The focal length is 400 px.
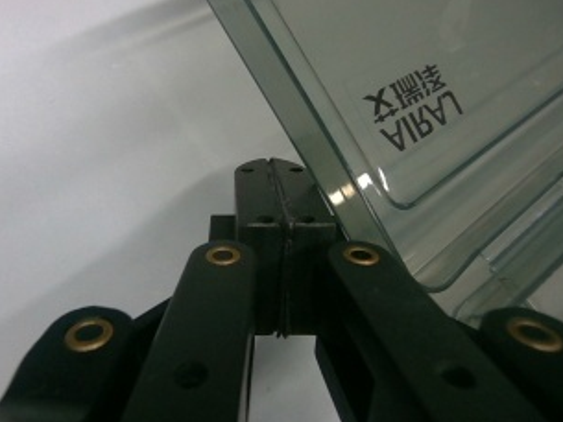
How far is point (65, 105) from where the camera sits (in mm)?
108

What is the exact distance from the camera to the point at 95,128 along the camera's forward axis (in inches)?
4.28

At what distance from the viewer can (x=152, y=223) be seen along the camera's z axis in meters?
0.105

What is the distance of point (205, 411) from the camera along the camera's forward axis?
45 millimetres

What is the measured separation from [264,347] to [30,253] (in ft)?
0.206

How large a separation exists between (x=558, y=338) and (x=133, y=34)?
131 mm

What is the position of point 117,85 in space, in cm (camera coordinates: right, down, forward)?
(-4.9, -3.8, 11.6)

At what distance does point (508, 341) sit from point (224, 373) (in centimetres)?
4.2

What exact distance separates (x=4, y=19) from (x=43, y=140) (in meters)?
0.044

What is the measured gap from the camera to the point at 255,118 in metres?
0.118

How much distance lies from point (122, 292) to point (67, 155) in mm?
41

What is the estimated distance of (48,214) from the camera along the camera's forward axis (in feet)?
0.318

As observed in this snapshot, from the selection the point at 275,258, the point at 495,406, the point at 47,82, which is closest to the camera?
the point at 495,406

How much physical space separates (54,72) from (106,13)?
2.8 cm

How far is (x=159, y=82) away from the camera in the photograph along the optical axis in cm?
12.0

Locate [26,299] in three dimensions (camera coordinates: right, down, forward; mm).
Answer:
(-61, 21, 89)

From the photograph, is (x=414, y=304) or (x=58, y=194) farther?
(x=58, y=194)

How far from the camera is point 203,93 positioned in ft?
0.405

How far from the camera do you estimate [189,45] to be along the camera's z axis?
5.04 inches

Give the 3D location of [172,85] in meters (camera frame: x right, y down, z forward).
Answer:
(-0.034, -0.039, 0.121)

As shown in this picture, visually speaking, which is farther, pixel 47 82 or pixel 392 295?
pixel 47 82

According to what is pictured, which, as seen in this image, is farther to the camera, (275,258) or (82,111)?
(82,111)

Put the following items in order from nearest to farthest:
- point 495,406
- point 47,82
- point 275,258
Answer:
point 495,406
point 275,258
point 47,82
